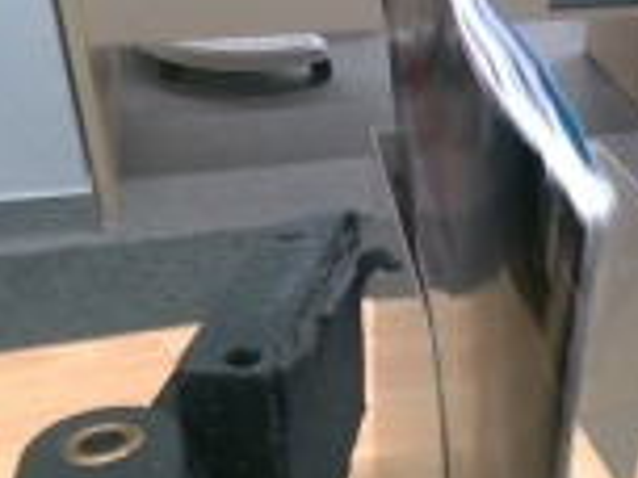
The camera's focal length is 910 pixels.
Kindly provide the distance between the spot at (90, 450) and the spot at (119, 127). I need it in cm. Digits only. 196.9
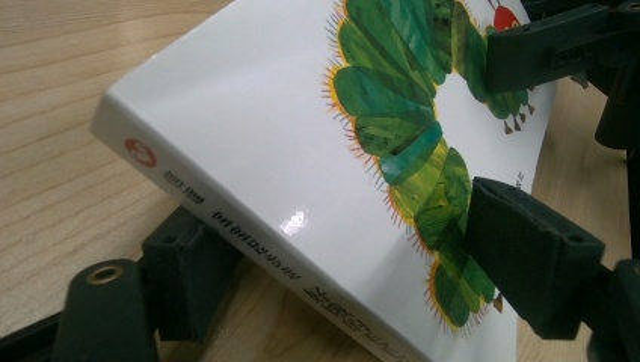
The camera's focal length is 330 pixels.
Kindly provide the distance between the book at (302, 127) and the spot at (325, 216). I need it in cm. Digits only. 1.9
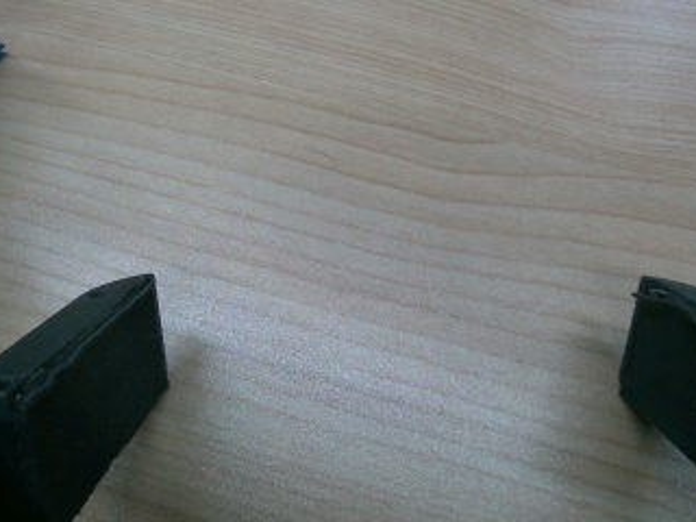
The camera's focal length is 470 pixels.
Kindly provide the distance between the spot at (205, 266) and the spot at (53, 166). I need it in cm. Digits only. 5.2
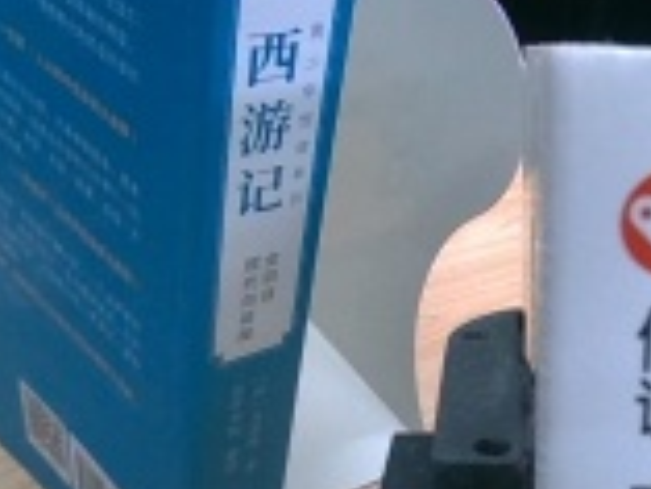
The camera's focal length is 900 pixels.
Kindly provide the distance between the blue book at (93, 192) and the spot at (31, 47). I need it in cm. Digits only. 3.2
